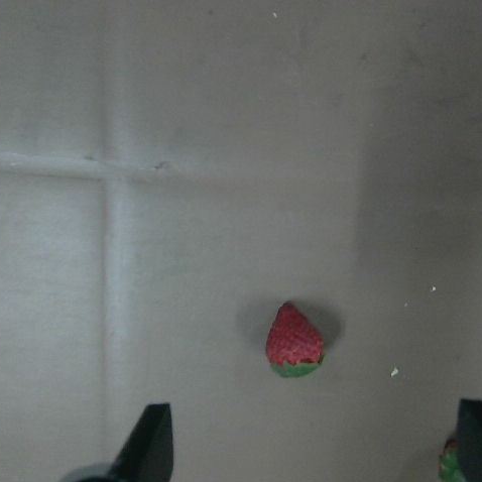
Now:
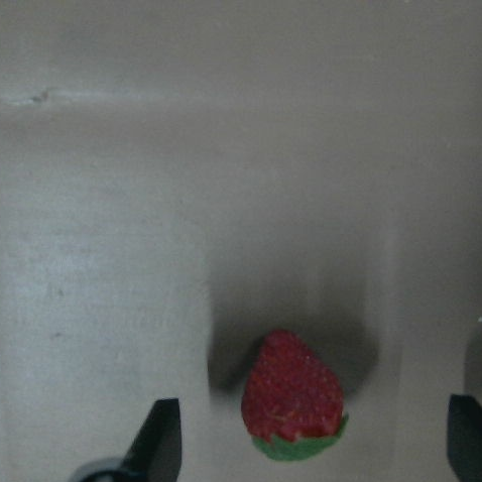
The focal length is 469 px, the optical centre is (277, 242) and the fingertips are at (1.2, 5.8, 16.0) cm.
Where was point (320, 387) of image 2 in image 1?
[310, 337]
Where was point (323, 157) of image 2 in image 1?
[318, 208]
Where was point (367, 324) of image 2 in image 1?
[339, 304]
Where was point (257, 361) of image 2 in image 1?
[275, 321]
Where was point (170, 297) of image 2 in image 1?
[225, 284]
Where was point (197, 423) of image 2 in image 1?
[235, 357]
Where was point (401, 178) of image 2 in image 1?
[362, 222]
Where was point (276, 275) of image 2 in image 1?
[287, 273]
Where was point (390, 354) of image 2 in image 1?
[351, 322]
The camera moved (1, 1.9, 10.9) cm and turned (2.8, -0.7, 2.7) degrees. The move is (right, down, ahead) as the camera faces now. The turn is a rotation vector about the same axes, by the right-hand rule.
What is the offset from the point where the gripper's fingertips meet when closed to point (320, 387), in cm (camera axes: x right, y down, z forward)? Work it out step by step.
Same point in image 1: (310, 337)
Lens distortion: small
Without the rotation = (310, 337) rotated by (-2.8, 0.7, -2.7) degrees = (321, 359)
Shift in y = 359 - 387 = -28 px
Pixels from centre = 359 - 242 = 117 px
Depth = (focal length * move down - pixels from centre * move ahead) / shift = (469 * 1.9 - 117 * 10.9) / (-28) = (891.1 - 1275.3) / (-28) = -384.2 / (-28) = 13.7 cm
Right of the camera = (x - centre x) * depth / focal length = (320 - 277) * 13.7 / 469 = 1.3 cm
Down from the camera = (y - centre y) * depth / focal length = (387 - 242) * 13.7 / 469 = 4.2 cm
Offset = (right, down, depth) - fingertips = (1.3, 4.2, 13.7) - (1.2, 5.8, 16.0) = (0.1, -1.6, -2.3) cm
Is that point where the fingertips would close? maybe
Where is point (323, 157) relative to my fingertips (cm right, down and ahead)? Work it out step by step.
Same point in image 1: (318, 208)
Lens distortion: small
Without the rotation = (318, 208) rotated by (-2.8, 0.7, -2.7) degrees = (323, 229)
Shift in y = 229 - 157 = 72 px
Pixels from centre = 229 - 242 = -13 px
Depth = (focal length * move down - pixels from centre * move ahead) / shift = (469 * 1.9 - (-13) * 10.9) / 72 = (891.1 - (-141.7)) / 72 = 1032.8 / 72 = 14.3 cm
Right of the camera = (x - centre x) * depth / focal length = (323 - 277) * 14.3 / 469 = 1.4 cm
Down from the camera = (y - centre y) * depth / focal length = (157 - 242) * 14.3 / 469 = -2.6 cm
Offset = (right, down, depth) - fingertips = (1.4, -2.6, 14.3) - (1.2, 5.8, 16.0) = (0.2, -8.4, -1.7) cm
Is that point where the fingertips would close? no
